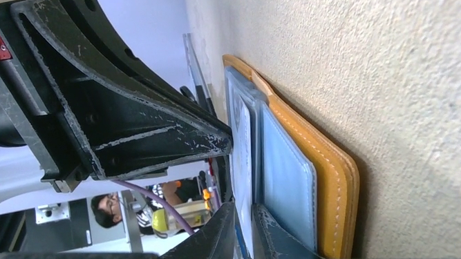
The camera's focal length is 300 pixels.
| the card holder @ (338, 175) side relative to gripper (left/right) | Right. |
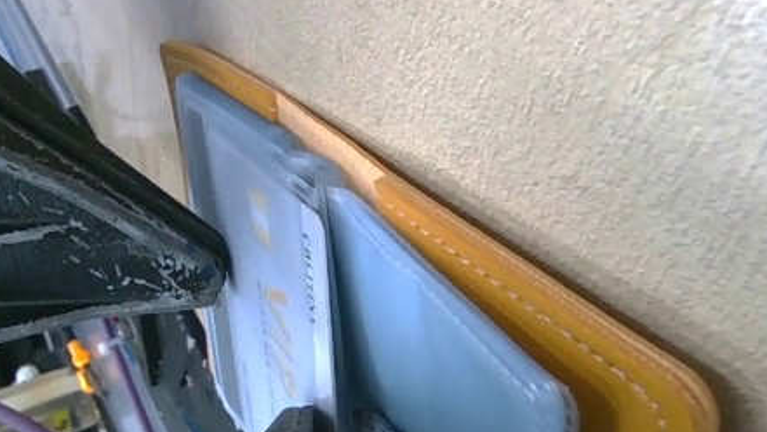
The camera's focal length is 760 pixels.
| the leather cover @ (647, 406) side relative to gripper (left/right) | Right. |
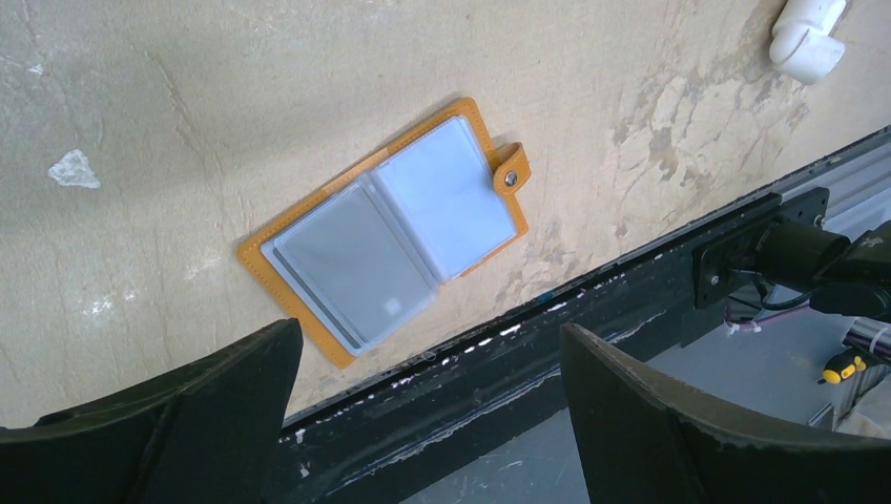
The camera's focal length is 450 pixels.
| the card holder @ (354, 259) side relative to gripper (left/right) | Left. |
